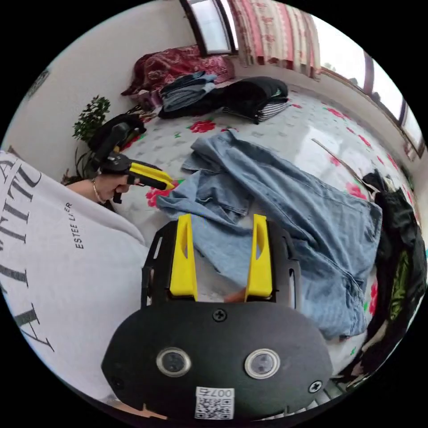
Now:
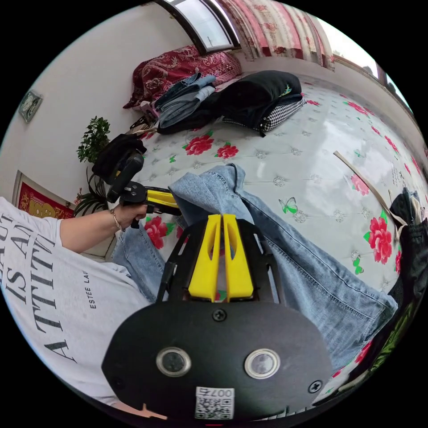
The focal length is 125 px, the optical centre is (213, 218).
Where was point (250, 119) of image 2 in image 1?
[248, 110]
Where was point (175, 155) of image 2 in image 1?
[180, 133]
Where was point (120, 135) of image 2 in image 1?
[120, 115]
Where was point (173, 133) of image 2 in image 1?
[174, 117]
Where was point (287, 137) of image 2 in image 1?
[276, 126]
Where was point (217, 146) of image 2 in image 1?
[220, 127]
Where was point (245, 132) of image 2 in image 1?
[242, 120]
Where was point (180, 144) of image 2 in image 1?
[183, 126]
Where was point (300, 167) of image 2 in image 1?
[287, 145]
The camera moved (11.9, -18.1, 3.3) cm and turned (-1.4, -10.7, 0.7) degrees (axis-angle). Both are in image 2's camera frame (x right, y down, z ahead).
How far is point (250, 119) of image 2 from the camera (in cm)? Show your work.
Same point in image 1: (248, 110)
Lens distortion: too large to triangulate
Depth by eye ~ 42.4 cm
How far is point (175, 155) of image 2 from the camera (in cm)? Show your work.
Same point in image 1: (180, 133)
Lens distortion: too large to triangulate
Depth by eye ~ 61.5 cm
